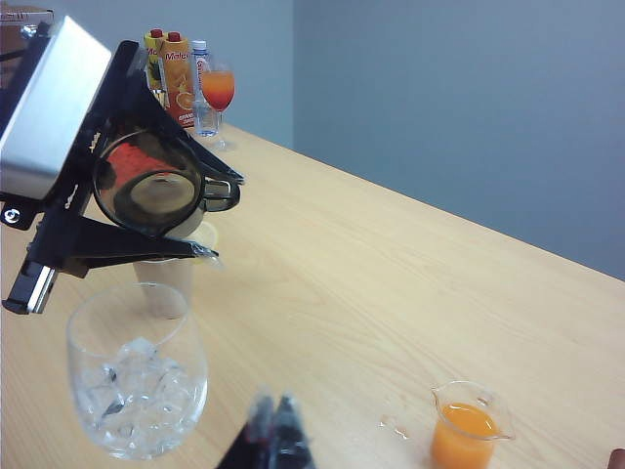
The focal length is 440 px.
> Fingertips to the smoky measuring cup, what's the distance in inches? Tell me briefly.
My estimate: 7.8 in.
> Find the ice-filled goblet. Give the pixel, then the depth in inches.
x=135, y=376, 10.0 in
